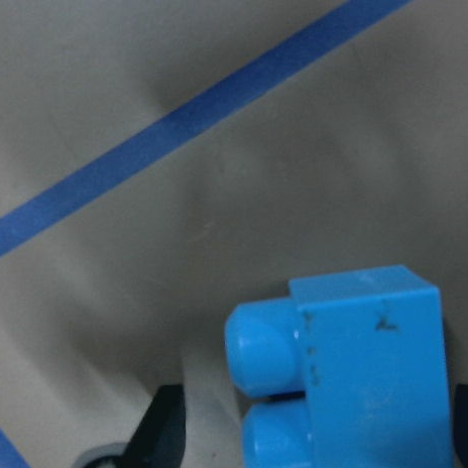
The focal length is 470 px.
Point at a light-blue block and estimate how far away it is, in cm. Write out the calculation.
Pixel: (355, 339)
Opposite edges: (236, 383), (444, 365)
Size in the image = √((444 - 236)² + (383 - 365)²) = 209 px
Real size ≈ 5.7 cm
Distance from the camera = focal length · real size / size in the image = 470 · 5.7 / 209 = 12.8 cm
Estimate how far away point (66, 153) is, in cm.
14.0
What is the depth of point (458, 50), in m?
0.144
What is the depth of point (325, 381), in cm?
12.1
